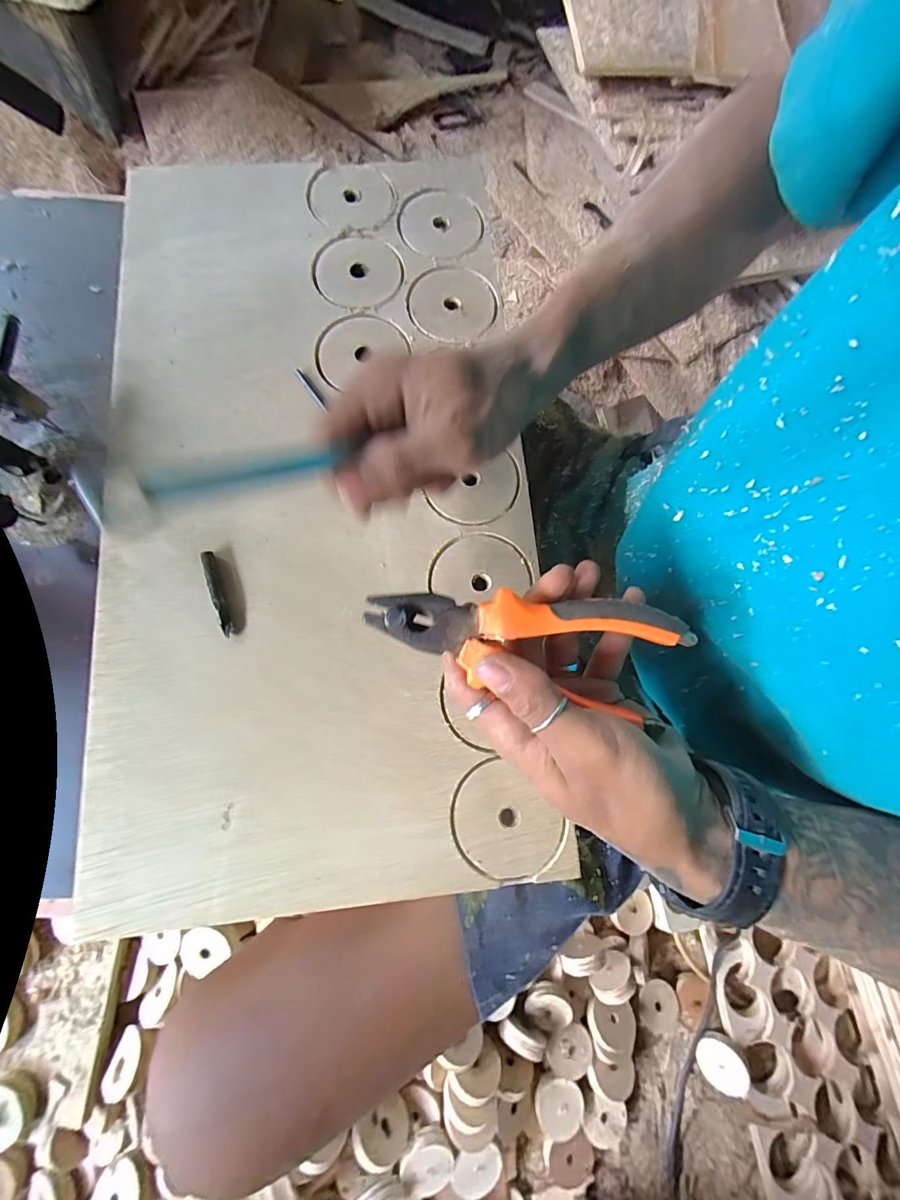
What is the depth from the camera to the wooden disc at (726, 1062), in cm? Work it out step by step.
Edges: (701, 1038), (745, 1098)
Physical size across the line of sight: about 10.6 cm
Apparent size = sqrt((745 - 701)^2 + (1098 - 1038)^2) = 74 px
Focal length: about 420 px
Depth = focal length * physical size / apparent size = 420 * 10.6 / 74 = 60.2 cm
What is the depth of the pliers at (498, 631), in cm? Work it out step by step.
Edges: (364, 614), (695, 643)
Physical size across the line of sight: about 15.6 cm
Apparent size = sqrt((695 - 364)^2 + (643 - 614)^2) = 332 px
Depth = focal length * physical size / apparent size = 420 * 15.6 / 332 = 19.7 cm
